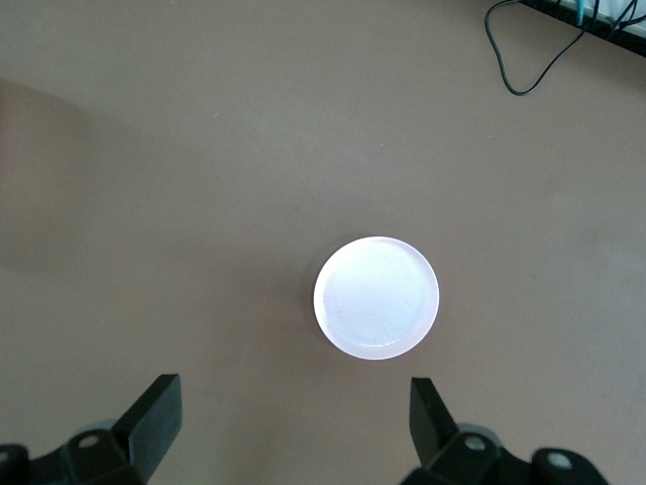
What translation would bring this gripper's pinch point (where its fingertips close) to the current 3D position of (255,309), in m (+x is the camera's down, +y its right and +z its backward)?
(0.039, -0.094, -0.423)

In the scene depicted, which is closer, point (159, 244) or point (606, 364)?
point (159, 244)

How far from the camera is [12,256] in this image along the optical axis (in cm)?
56.7

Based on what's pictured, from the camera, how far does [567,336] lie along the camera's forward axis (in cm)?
60.7

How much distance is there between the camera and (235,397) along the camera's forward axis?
1.965ft

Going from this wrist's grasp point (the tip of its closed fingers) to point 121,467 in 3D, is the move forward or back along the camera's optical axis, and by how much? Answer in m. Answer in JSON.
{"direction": "back", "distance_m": 0.072}

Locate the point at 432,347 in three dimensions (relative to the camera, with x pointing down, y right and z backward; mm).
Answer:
(159, 165, -601)

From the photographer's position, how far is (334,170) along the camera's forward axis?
0.57 meters

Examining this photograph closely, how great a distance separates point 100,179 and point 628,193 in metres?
0.79

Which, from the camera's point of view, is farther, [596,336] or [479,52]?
[596,336]

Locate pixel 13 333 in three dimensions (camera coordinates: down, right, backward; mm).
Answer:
(134, -466, -578)

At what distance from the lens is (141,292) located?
0.58 m

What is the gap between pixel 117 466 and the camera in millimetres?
94

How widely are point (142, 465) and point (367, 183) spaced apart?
495 millimetres

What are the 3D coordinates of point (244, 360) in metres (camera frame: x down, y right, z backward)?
(0.177, -0.123, -0.594)

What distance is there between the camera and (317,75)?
556 mm

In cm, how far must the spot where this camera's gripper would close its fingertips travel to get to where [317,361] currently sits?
45.0

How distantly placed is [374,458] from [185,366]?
0.33 meters

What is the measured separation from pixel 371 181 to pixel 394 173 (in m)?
0.04

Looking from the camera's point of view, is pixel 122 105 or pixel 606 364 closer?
pixel 122 105

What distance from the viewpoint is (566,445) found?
62.5 centimetres

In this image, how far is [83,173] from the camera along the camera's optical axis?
0.56 meters

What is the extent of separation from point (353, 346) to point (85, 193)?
17.81 inches

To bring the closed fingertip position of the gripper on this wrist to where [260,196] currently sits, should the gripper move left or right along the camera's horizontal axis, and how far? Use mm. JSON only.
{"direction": "left", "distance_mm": 83}

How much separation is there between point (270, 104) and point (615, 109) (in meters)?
0.51
